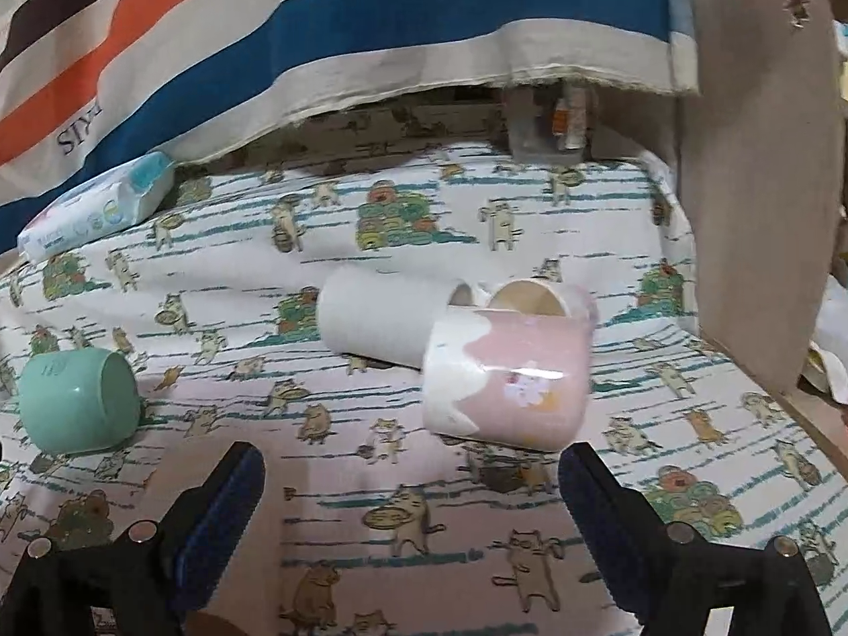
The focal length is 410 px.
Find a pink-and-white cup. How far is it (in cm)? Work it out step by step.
Pixel: (503, 375)
Edges: (422, 369), (587, 387)
Apparent size = sqrt((587 - 422)^2 + (387 - 369)^2) = 166 px
True size: about 9.1 cm
Distance from the camera = focal length * true size / apparent size = 410 * 9.1 / 166 = 22.5 cm
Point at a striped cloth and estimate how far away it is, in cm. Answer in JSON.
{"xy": [178, 26], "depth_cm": 27.9}
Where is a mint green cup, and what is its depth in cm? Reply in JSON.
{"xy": [78, 399], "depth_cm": 23.0}
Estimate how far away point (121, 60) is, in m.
0.298
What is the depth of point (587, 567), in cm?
17.0
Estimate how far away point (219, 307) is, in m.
0.389
